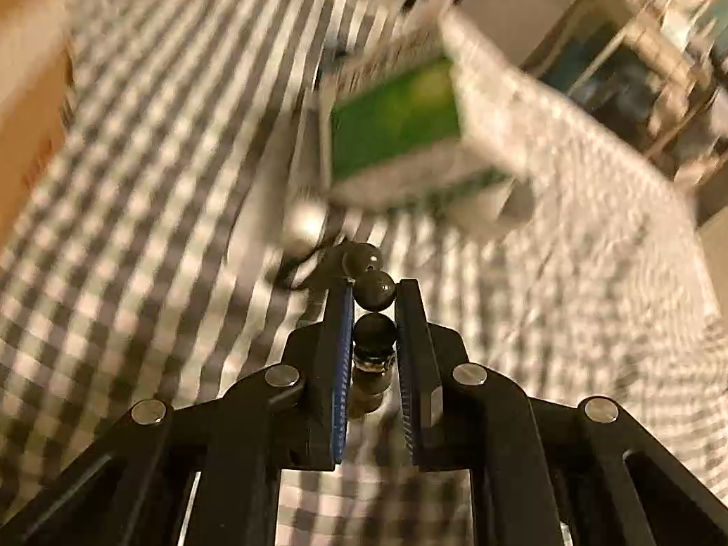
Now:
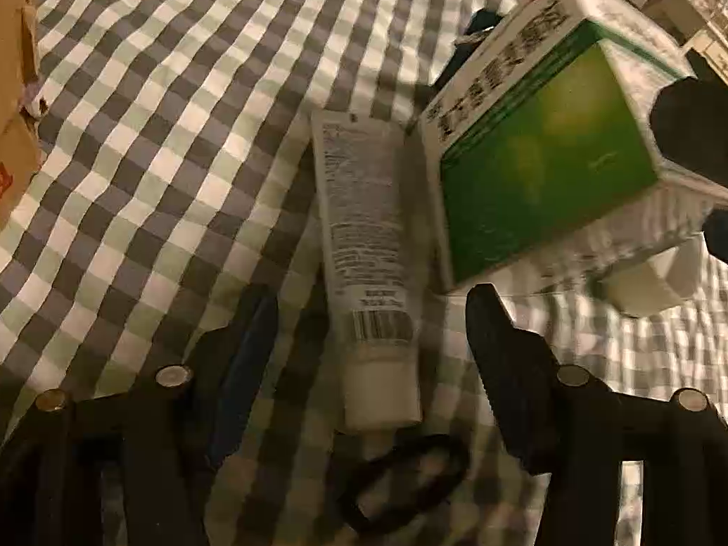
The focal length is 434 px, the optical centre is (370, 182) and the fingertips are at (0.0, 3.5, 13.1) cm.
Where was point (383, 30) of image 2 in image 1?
[282, 44]
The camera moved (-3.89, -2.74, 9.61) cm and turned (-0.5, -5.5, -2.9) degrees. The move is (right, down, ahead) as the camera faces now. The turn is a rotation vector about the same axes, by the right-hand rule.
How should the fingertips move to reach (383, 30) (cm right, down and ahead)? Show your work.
In image 1: (282, 44)
Lens distortion: too large to triangulate
Estimated depth ≈ 21.4 cm
Right of the camera ≈ 0.7 cm
Down from the camera ≈ -7.8 cm
Offset = (right, down, depth) − fingertips = (0.7, -7.8, 21.4) − (0.0, 3.5, 13.1) = (0.7, -11.3, 8.3) cm
Is that point where the fingertips would close? no
